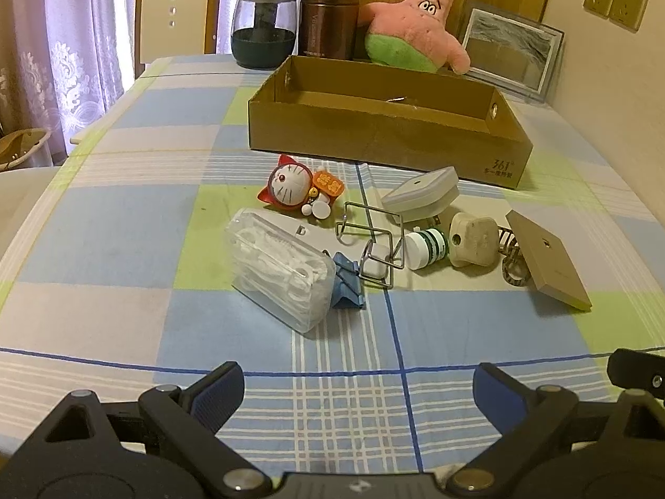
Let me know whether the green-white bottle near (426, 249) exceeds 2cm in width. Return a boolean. true
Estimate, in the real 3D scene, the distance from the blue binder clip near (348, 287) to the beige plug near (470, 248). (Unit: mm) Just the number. 111
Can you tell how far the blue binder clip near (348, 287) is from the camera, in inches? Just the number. 11.7
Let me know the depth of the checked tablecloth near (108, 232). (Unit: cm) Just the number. 31.9
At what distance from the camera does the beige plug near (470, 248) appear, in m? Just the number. 0.324
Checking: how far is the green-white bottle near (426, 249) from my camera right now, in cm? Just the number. 32.0
